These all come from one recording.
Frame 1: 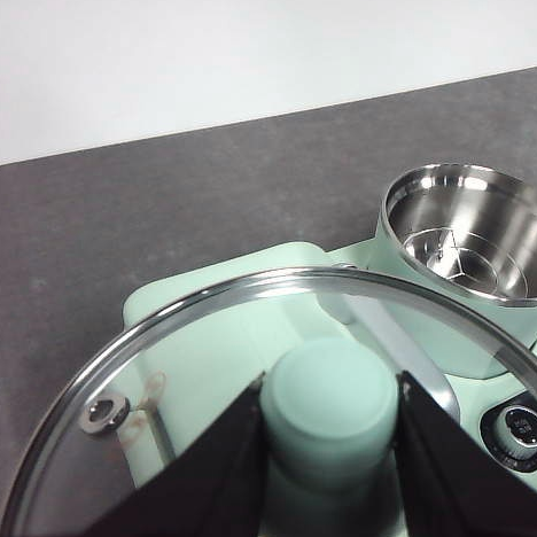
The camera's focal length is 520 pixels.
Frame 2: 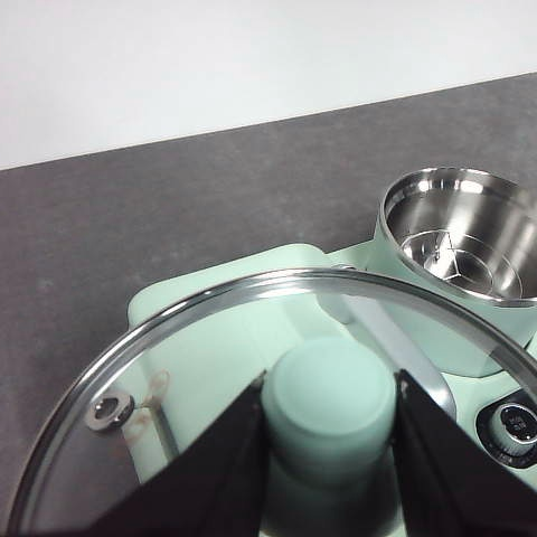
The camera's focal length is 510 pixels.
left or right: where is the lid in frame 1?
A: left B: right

B

